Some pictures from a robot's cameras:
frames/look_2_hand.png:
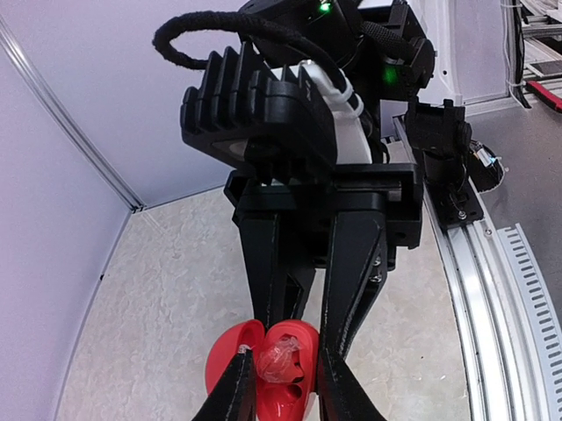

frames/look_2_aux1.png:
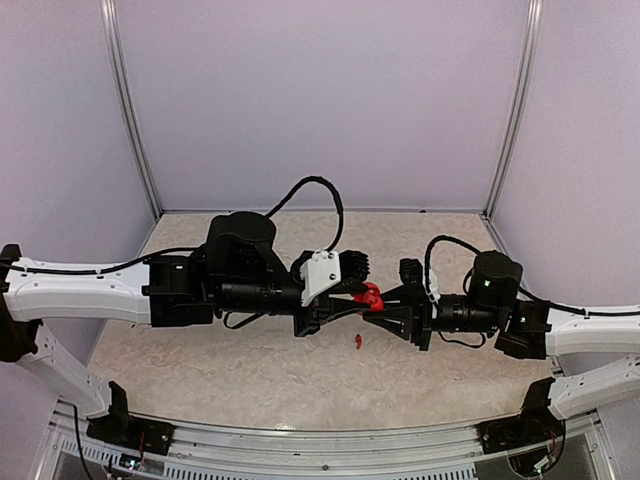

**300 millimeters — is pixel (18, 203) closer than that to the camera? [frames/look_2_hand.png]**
No

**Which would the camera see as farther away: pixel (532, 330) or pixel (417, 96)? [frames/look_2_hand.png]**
pixel (417, 96)

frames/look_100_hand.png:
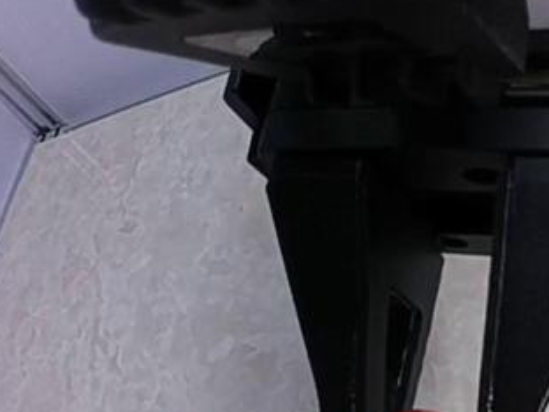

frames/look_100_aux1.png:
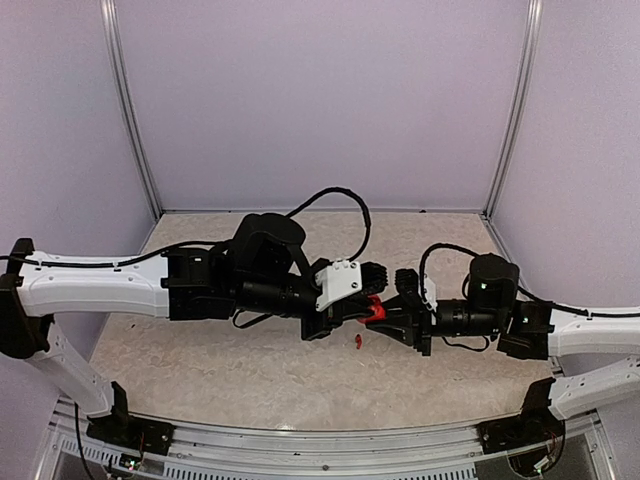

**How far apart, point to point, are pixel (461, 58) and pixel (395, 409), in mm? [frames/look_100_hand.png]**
88

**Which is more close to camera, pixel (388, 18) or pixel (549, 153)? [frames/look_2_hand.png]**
pixel (388, 18)

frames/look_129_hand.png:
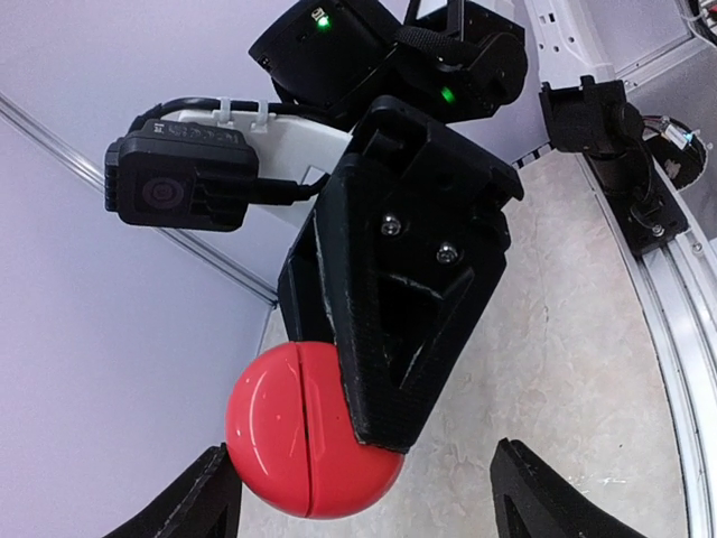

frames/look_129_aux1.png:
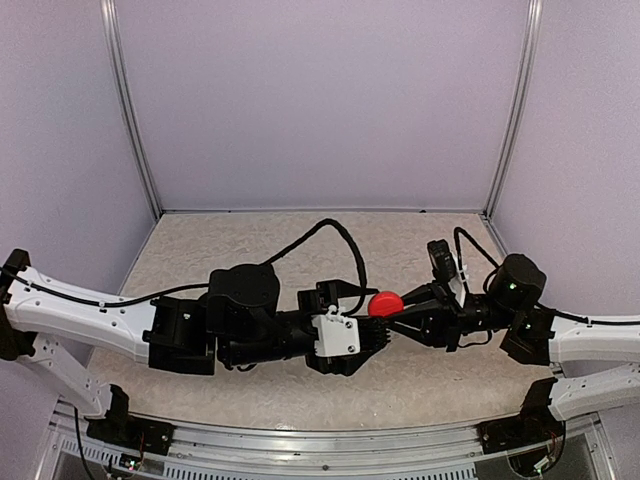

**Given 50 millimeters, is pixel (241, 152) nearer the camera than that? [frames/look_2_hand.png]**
No

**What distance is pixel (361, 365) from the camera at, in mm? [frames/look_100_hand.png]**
110

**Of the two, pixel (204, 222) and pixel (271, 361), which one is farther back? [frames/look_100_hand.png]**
pixel (204, 222)

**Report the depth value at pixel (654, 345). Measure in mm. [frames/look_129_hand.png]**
273

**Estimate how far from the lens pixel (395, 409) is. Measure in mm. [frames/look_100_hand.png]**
130

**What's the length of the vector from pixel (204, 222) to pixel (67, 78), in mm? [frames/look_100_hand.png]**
385

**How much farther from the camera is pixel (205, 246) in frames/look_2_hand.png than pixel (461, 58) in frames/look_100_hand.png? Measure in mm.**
511

